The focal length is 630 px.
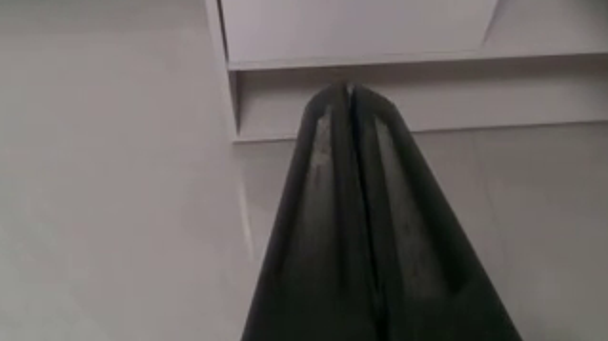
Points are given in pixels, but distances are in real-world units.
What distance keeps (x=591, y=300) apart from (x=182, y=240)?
1.142 feet

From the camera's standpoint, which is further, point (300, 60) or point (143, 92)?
point (143, 92)

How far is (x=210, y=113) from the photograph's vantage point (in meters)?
0.608

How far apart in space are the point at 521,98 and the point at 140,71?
38.1cm

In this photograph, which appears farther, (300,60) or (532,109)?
(532,109)

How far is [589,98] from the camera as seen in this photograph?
0.608 meters

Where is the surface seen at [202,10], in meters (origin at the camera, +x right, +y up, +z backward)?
(-0.111, 0.174, -0.665)

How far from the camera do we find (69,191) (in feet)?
1.847

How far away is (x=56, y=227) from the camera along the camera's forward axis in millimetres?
547

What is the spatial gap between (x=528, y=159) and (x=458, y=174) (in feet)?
0.234

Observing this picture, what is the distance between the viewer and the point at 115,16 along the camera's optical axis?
657 mm

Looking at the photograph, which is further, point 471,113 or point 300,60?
point 471,113

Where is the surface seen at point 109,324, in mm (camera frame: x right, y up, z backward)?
(-158, -124, -508)

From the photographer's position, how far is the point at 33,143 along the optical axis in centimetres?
58.5

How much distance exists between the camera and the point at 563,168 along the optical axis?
1.925 ft

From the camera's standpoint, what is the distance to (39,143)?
58.5 cm

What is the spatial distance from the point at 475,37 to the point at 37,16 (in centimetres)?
45.8

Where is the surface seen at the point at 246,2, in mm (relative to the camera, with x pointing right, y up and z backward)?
(-42, 119, -434)

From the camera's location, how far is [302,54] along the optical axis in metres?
0.488

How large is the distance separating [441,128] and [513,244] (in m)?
0.127

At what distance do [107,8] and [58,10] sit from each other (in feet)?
0.174
